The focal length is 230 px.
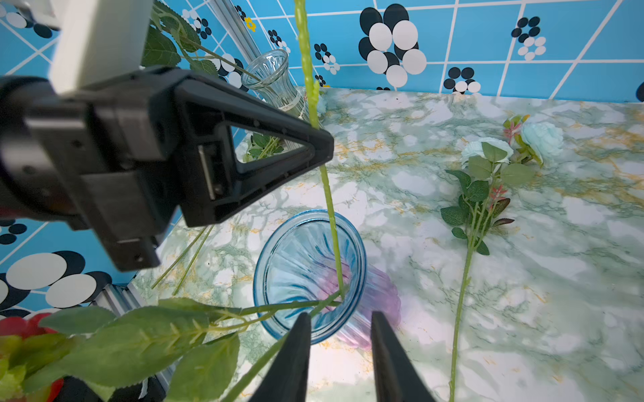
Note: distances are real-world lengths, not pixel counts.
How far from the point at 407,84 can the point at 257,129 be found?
547 mm

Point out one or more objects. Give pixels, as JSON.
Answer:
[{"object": "blue vase", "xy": [292, 264]}]

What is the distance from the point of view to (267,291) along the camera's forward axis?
195 millimetres

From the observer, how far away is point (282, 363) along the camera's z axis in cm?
6.6

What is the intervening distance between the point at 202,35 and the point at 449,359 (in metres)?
0.866

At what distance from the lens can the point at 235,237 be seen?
508 mm

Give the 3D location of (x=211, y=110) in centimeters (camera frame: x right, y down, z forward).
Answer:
(-5.9, -3.9, 10.8)

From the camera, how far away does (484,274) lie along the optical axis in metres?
0.332

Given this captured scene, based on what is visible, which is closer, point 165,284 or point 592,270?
point 592,270

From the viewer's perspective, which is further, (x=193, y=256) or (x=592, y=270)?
(x=193, y=256)

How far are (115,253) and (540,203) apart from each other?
49.6 centimetres

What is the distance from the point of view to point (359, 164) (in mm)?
505

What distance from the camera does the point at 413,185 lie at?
439 millimetres

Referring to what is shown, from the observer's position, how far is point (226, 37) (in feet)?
2.171

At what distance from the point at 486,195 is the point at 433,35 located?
31.8 cm

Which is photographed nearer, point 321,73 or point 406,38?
point 406,38

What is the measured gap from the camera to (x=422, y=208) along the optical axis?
411 mm

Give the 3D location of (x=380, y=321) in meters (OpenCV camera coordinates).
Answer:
(0.018, 0.045, 0.087)
